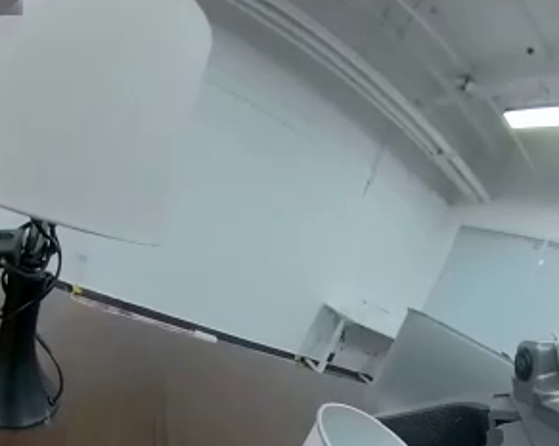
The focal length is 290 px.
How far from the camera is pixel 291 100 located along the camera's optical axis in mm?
2754

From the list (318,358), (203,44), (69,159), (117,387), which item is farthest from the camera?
(318,358)

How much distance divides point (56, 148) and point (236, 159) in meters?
2.531

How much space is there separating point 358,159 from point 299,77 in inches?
38.84

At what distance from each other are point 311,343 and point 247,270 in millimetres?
1100

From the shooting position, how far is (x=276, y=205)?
2731mm

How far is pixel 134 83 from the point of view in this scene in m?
0.160

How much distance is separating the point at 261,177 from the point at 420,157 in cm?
196.6

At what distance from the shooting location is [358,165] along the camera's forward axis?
3032 millimetres

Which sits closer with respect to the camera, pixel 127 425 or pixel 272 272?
pixel 127 425

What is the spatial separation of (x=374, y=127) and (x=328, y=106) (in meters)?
0.570

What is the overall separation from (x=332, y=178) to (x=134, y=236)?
286.3cm

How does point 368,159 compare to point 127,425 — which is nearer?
point 127,425

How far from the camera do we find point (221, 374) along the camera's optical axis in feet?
1.399

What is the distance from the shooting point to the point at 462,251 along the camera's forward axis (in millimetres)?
3139

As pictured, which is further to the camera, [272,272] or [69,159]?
[272,272]

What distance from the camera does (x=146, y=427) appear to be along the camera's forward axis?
0.233 m

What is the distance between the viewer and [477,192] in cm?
308.1

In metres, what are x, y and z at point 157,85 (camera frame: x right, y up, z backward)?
(-0.074, 0.091, -0.177)

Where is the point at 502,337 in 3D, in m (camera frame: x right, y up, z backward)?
(2.170, -0.958, -2.226)

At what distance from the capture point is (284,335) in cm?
280.4

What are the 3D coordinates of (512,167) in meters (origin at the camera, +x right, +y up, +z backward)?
(2.744, 0.824, -3.059)

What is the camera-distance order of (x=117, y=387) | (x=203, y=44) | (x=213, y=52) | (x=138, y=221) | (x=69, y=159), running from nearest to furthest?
(x=69, y=159) → (x=138, y=221) → (x=203, y=44) → (x=117, y=387) → (x=213, y=52)
